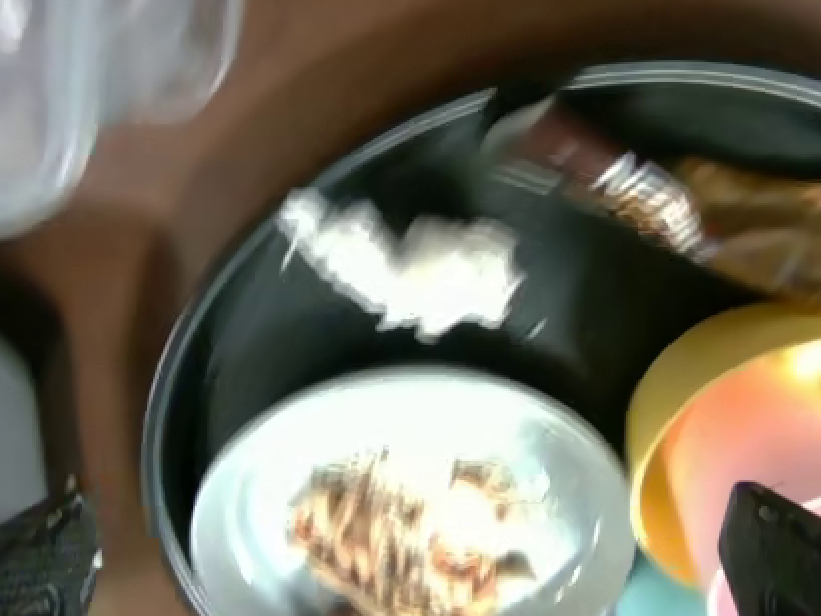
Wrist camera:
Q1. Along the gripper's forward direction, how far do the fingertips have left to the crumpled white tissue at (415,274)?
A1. About 11.3 cm

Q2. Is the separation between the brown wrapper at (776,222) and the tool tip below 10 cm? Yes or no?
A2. No

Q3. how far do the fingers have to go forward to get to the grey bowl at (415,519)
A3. About 13.2 cm

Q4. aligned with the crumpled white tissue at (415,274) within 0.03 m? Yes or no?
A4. Yes

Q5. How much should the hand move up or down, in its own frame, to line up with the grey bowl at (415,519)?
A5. Down: 13.4 cm

